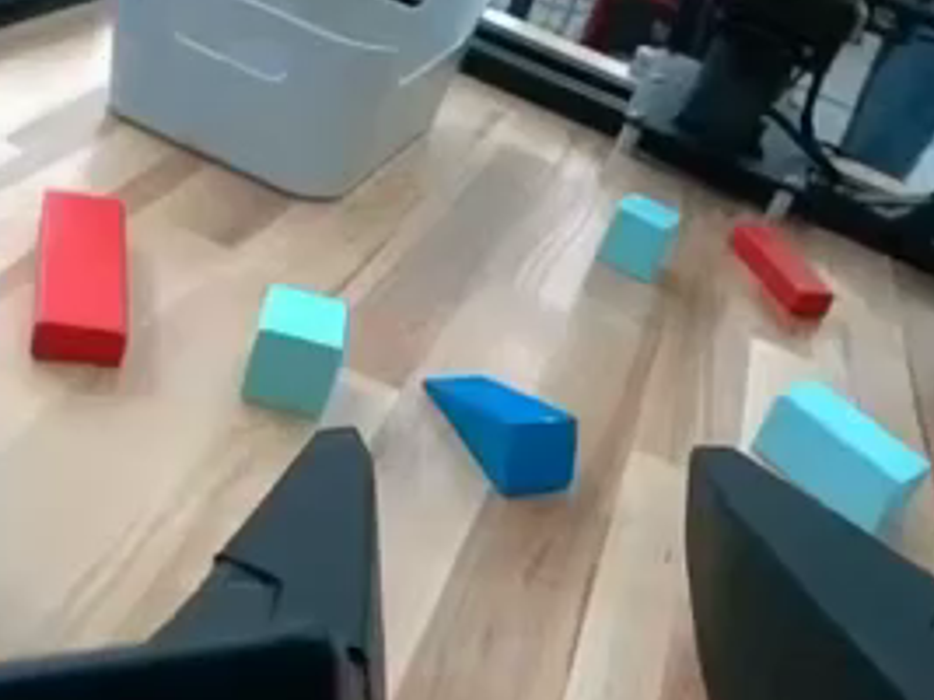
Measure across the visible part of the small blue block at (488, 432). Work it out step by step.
True span ≈ 5.3 cm
Opposite edges: (441, 411), (572, 469)
Span in pixels = √((572 − 441)² + (469 − 411)²) = 143 px
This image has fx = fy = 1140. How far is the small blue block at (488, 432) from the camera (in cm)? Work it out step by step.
Distance = focal length × true span / span in pixels = 1140 × 5.3 / 143 = 42.3 cm
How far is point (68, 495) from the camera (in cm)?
32.4
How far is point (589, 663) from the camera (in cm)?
34.0
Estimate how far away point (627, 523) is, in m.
0.406
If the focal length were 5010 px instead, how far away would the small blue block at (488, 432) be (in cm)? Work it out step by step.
Distance = focal length × true span / span in pixels = 5010 × 5.3 / 143 = 185.7 cm
